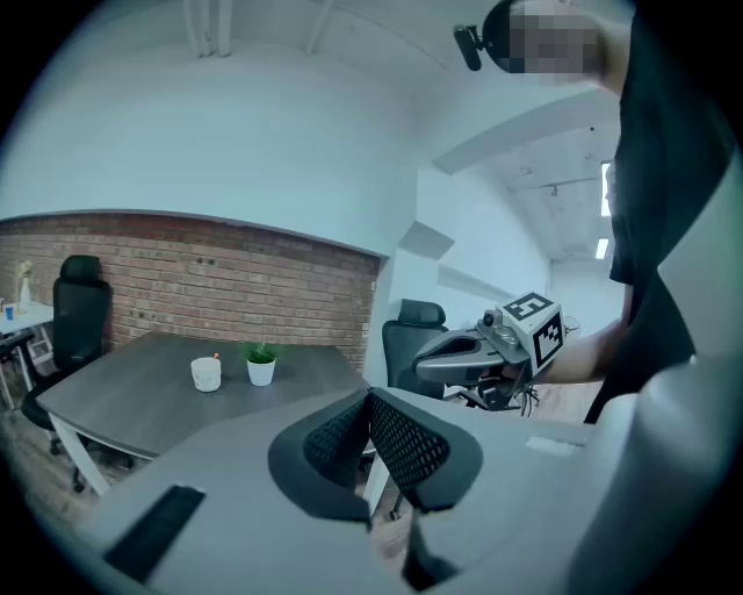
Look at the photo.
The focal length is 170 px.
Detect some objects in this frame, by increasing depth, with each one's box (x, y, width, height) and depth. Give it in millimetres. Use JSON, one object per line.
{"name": "white vase", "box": [246, 360, 29, 26], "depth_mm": 532}
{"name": "potted green plant", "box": [240, 343, 40, 43], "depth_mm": 557}
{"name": "black office chair", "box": [382, 299, 66, 220], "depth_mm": 1047}

